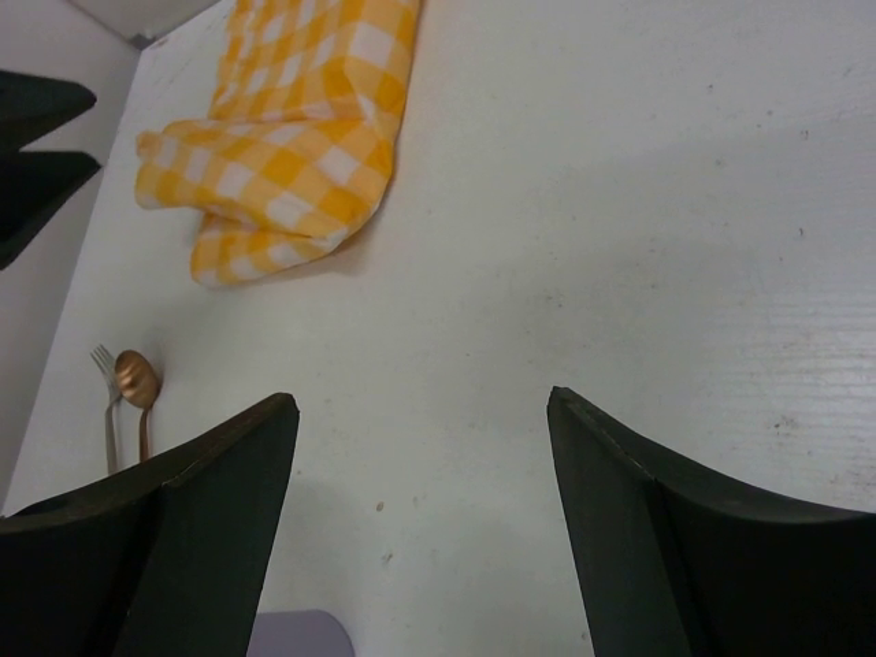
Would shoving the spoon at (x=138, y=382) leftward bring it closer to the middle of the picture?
No
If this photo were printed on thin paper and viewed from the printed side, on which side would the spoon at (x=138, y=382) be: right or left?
Left
